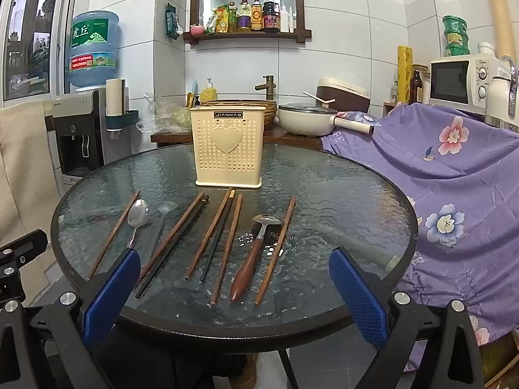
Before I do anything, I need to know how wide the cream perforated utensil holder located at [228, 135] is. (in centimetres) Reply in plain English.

About 13.3 centimetres.

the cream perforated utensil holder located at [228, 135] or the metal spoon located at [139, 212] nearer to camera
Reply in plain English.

The metal spoon is closest.

